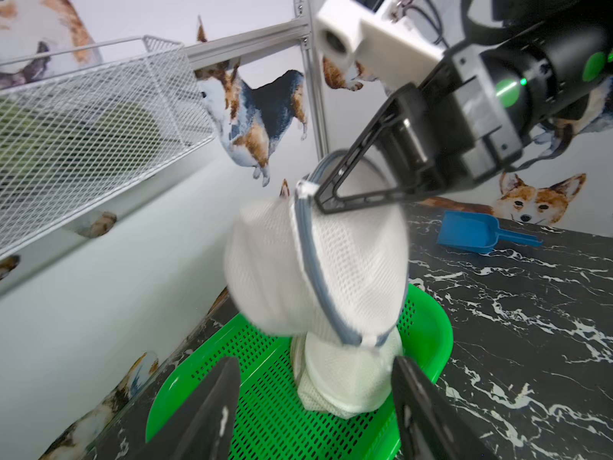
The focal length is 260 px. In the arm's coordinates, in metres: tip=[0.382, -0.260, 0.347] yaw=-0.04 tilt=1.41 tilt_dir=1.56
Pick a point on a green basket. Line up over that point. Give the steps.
Green basket: pixel (277, 430)
Spot straight below the gripper: below the image
Offset right in the image ~ -0.111 m
Offset up in the image ~ 0.090 m
Image right, in the arm's axes = (cos(yaw), sin(yaw)) = (cos(-0.04), sin(-0.04)) = (0.999, -0.040)
Image up, in the arm's axes = (-sin(yaw), cos(yaw)) = (0.040, 0.999)
Move = offset right * image right + offset up * image up = -0.111 * (0.999, -0.040) + 0.090 * (0.040, 0.999) = (-0.107, 0.094) m
Goal = tip + move = (0.382, -0.260) + (-0.107, 0.094) = (0.275, -0.166) m
Length of the move = sqrt((-0.107)**2 + 0.094**2) = 0.142 m
Lined up already (within 0.02 m)? 0.142 >= 0.02, so no
